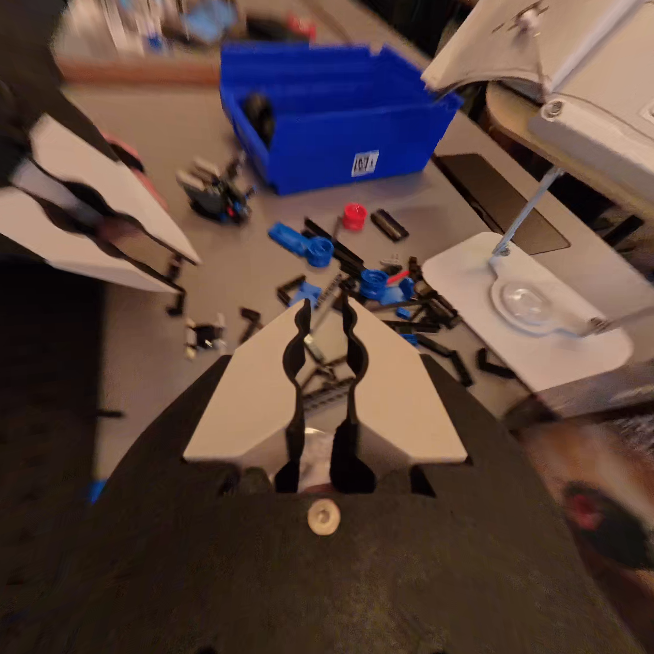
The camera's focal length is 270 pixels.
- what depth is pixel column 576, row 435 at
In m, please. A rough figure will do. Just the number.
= 0.18
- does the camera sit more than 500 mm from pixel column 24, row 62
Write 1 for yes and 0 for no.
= 1
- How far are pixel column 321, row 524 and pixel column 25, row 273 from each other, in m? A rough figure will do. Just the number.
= 0.36
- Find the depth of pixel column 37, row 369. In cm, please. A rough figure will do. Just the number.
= 22
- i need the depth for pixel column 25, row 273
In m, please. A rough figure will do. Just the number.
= 0.26
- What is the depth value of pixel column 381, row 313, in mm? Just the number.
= 311
